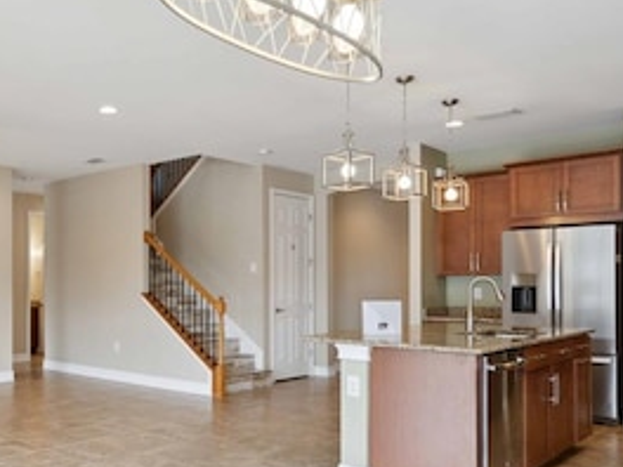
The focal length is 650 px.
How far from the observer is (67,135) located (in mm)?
6494

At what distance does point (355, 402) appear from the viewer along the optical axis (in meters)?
4.28

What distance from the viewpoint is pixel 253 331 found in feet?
28.0

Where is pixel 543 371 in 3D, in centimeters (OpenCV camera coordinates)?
(149, 95, 481)

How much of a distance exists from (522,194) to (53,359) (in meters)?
6.52

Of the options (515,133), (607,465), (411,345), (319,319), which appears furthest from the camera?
(319,319)

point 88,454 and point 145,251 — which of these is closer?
point 88,454

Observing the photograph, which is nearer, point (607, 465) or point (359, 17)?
point (359, 17)

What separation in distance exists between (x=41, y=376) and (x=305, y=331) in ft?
12.4

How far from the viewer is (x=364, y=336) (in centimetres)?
435

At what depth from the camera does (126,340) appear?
834 centimetres

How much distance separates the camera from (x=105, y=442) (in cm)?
499

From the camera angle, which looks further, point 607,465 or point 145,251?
point 145,251

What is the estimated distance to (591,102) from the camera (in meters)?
6.32

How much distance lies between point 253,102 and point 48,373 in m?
5.39

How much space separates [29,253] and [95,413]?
525 centimetres

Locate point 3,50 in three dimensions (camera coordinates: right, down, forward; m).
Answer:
(-2.03, -1.21, 4.07)

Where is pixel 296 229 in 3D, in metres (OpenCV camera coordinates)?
(-0.29, -0.03, 9.22)

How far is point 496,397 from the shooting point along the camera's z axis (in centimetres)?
406

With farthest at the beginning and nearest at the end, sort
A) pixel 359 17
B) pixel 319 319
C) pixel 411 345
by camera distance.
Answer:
pixel 319 319 → pixel 411 345 → pixel 359 17

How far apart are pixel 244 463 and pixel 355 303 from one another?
5.63m

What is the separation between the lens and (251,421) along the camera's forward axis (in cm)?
613

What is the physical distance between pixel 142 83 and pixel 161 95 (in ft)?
1.14
